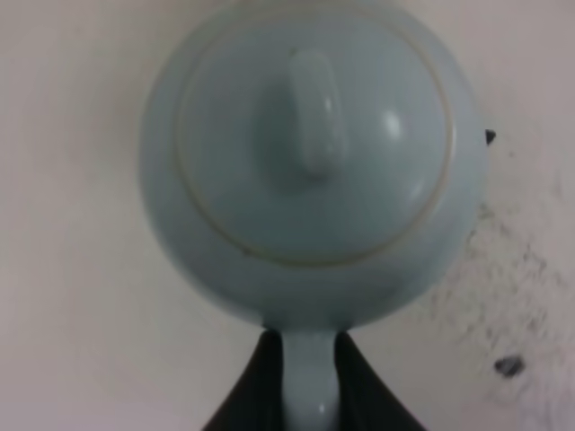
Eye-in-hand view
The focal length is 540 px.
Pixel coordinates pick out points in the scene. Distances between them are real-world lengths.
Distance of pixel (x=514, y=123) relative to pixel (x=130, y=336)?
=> 19.8 centimeters or so.
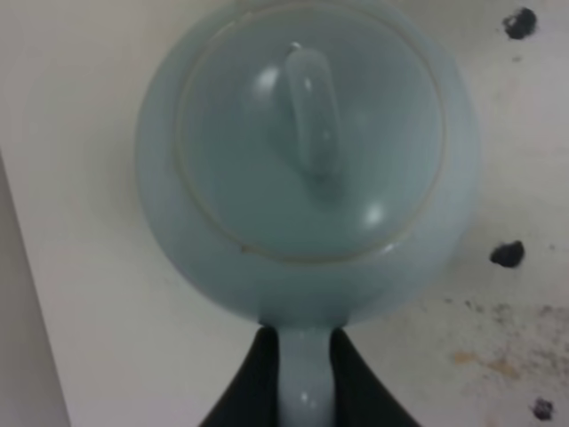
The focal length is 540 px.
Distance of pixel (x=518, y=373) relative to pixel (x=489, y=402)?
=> 1.9 centimeters or so.
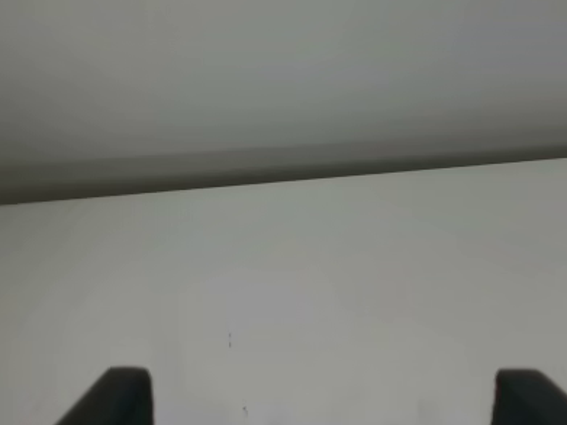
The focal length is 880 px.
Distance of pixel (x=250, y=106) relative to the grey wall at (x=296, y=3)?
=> 11.2 centimeters or so.
